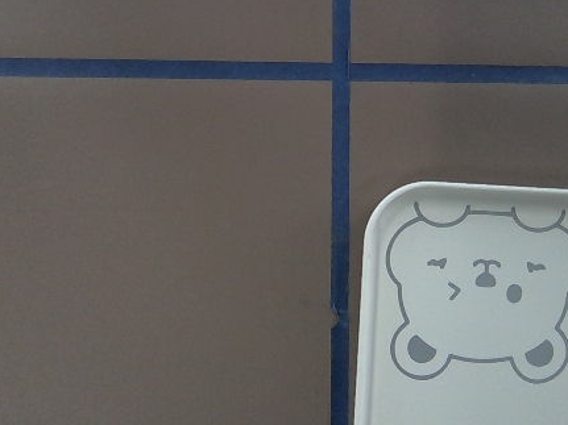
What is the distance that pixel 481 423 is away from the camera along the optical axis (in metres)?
0.344

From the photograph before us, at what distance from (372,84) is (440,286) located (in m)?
0.119

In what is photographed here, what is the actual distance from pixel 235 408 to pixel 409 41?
226 millimetres

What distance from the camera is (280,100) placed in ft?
1.107

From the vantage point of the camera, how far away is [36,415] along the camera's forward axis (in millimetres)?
336

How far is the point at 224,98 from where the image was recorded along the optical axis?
1.102ft

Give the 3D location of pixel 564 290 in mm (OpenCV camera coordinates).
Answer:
(159, 44, 346)

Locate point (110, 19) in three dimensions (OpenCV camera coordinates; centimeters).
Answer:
(-9.4, -10.5, 33.1)

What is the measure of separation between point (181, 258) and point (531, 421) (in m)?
0.217

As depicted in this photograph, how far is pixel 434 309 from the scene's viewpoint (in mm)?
343

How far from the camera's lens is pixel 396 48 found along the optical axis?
33.9cm

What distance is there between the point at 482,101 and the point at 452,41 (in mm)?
38

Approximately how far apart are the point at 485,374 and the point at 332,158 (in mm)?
149

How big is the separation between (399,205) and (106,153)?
0.536 ft

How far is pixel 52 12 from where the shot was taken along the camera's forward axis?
0.330 meters

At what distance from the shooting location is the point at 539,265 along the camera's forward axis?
34.5cm

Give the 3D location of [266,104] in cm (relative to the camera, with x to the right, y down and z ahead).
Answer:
(-0.9, -6.0, 33.7)

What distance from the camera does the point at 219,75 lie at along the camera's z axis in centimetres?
33.5
